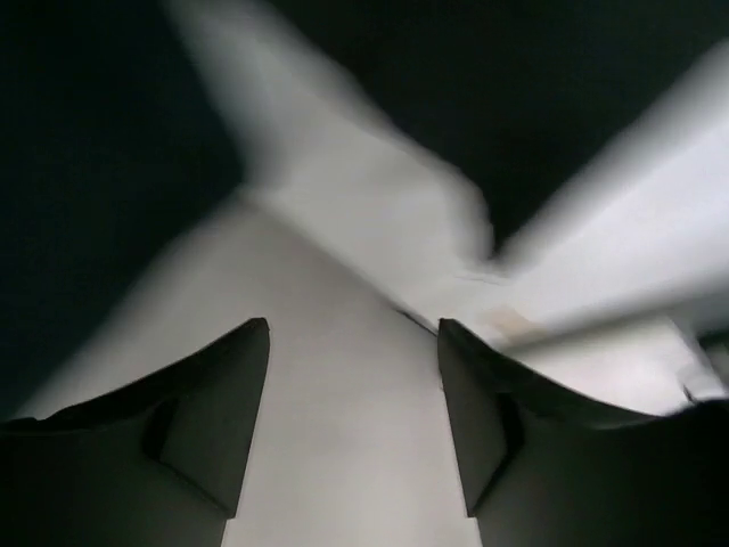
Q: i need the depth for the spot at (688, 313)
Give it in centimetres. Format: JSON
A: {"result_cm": 27.5}
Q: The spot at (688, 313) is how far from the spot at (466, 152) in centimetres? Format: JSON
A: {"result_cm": 18.1}
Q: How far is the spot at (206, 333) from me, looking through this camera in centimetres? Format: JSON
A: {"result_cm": 26.2}
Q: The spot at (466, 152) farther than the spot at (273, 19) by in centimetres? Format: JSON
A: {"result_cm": 2.9}
